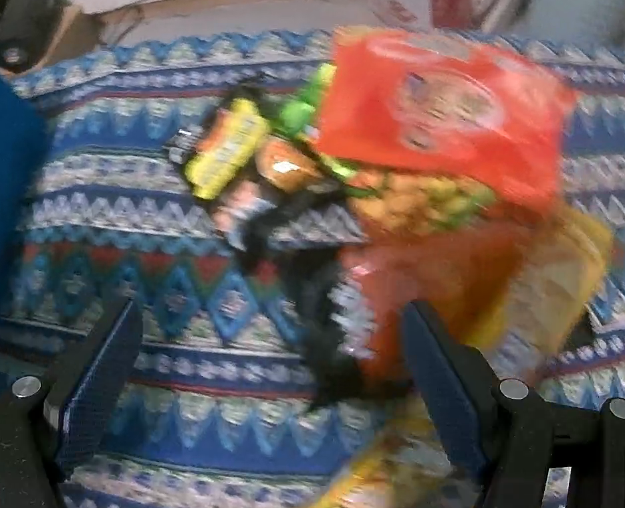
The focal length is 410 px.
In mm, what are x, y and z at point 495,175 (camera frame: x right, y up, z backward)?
(98, 39, -202)

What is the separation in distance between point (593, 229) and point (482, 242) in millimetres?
58

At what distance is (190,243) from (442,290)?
158 millimetres

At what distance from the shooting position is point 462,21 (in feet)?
2.106

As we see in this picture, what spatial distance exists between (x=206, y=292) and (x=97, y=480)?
0.473 feet

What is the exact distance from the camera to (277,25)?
0.770 m

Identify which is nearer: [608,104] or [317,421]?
[317,421]

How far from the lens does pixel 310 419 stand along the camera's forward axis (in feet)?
0.745

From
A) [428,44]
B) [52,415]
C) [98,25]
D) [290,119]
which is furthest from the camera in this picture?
[98,25]

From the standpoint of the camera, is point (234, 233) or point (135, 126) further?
point (135, 126)

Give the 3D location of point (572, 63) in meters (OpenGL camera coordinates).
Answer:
(0.214, 0.142, -0.257)

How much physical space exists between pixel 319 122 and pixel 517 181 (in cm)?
10.8

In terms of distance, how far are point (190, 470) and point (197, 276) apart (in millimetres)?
121

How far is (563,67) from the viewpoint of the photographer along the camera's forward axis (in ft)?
0.846

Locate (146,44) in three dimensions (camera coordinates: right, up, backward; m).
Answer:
(-0.134, 0.168, -0.285)

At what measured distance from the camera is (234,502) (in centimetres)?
20.6

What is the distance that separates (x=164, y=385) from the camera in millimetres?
231

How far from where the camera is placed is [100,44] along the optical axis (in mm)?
805

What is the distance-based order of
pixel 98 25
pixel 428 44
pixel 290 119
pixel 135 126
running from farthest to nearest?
1. pixel 98 25
2. pixel 135 126
3. pixel 290 119
4. pixel 428 44

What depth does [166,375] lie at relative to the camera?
9.14 inches

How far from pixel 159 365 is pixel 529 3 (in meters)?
0.881

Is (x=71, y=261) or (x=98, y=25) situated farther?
(x=98, y=25)

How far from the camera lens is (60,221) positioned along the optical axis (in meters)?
0.250
